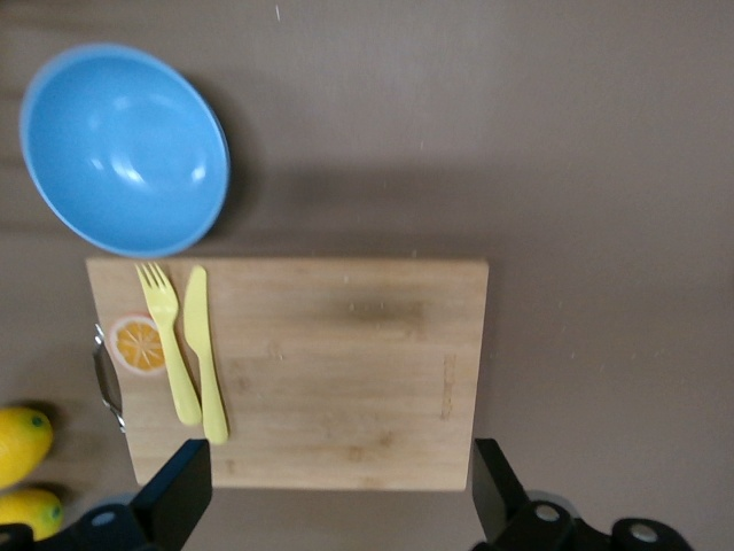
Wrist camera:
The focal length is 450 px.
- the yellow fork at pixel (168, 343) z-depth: 37.9 cm
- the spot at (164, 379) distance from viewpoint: 39.9 cm
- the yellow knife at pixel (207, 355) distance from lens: 38.8 cm
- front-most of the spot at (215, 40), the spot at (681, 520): The spot at (215, 40)
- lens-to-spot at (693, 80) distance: 32.5 cm
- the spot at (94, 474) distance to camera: 45.4 cm
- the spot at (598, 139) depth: 33.9 cm
